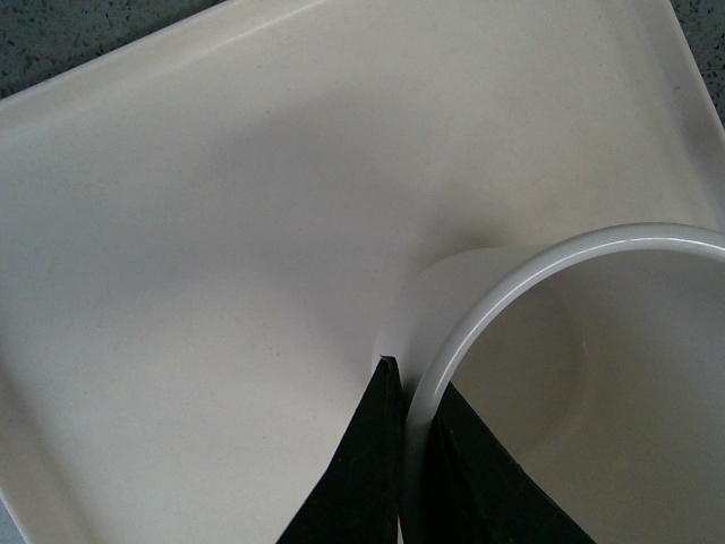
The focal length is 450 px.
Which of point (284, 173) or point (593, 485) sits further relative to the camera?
point (284, 173)

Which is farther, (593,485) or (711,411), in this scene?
(593,485)

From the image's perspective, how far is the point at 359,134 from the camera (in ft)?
0.571

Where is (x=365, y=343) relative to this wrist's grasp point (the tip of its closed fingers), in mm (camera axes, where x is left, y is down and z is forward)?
(8, 3, 70)

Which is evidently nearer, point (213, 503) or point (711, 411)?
point (711, 411)

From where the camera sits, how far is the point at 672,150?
18.4cm

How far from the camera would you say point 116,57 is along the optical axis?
16.5cm

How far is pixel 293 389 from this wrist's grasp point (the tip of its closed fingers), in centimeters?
7.9

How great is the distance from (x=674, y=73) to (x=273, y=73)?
6.42 inches

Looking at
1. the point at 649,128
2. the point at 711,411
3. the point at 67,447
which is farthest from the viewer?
the point at 649,128

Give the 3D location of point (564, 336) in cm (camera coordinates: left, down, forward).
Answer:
(-7.7, 2.2, 17.0)

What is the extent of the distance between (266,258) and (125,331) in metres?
0.058

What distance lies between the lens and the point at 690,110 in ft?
0.604

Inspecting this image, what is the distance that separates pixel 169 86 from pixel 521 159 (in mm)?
138

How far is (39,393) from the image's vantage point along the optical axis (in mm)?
162

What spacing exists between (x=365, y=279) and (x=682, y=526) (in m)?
0.117

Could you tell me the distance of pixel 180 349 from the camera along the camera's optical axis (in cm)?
16.7

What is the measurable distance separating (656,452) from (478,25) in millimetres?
164

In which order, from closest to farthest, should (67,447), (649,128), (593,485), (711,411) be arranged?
(711,411) < (593,485) < (67,447) < (649,128)

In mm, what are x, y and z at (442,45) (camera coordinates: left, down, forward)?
(-32, -92, 178)

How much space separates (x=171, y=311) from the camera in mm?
167

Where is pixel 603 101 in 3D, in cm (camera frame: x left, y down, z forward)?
(-9.9, -7.3, 18.3)

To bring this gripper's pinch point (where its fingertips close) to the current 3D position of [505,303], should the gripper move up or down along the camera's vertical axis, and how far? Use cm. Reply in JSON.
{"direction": "up", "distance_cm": 1.7}

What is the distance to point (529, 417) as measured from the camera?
168mm

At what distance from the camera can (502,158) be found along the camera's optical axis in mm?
179

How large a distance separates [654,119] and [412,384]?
0.564 ft

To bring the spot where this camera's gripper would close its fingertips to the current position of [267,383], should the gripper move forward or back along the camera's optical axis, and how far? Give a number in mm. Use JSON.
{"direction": "forward", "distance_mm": 68}
